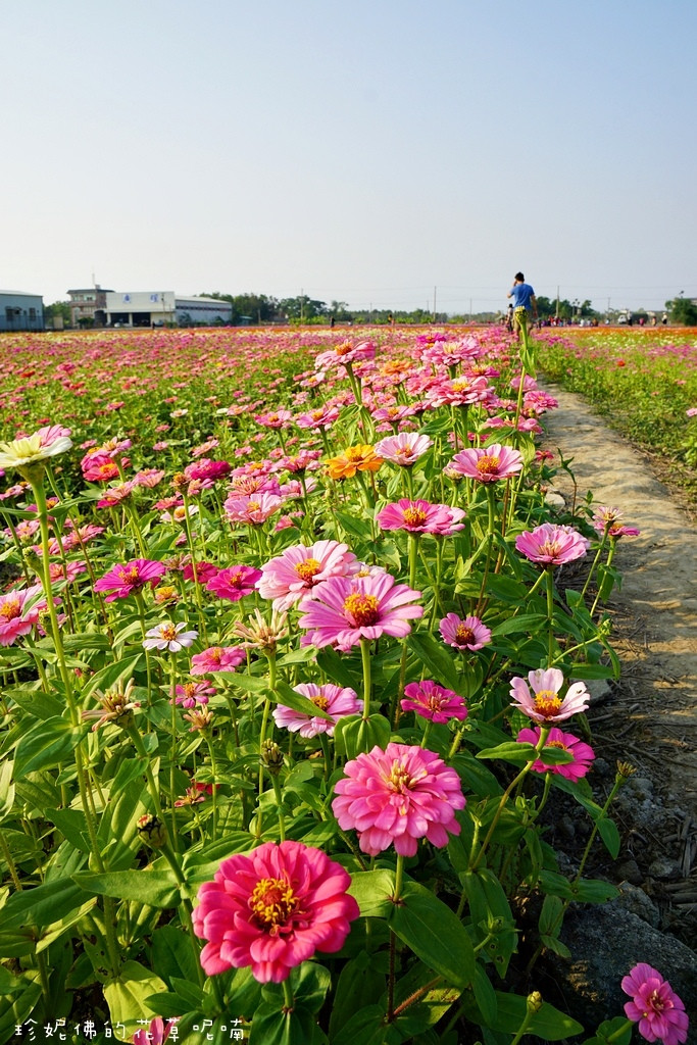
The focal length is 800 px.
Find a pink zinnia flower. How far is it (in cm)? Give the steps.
Position in the image: (274, 910)
Edges: (201, 938), (349, 881)
Size in the image = sqrt((349 - 201)^2 + (938 - 881)^2) = 159 px
Real size: about 7.4 cm
Distance = focal length * real size / size in the image = 800 * 7.4 / 159 = 37.2 cm
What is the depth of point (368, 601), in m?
0.462
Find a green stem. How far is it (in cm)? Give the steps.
Position in the image: (508, 794)
Edges: (470, 869), (548, 726)
Size in the image = sqrt((548 - 470)^2 + (869 - 726)^2) = 163 px
Real size: about 9.9 cm
Distance = focal length * real size / size in the image = 800 * 9.9 / 163 = 48.6 cm
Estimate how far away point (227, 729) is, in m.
0.734
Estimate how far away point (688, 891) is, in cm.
74.6
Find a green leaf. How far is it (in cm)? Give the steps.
Position in the image: (134, 885)
Edges: (73, 879), (179, 890)
Size in the image = sqrt((179 - 73)^2 + (890 - 879)^2) = 107 px
Real size: about 6.3 cm
Distance = focal length * real size / size in the image = 800 * 6.3 / 107 = 47.1 cm
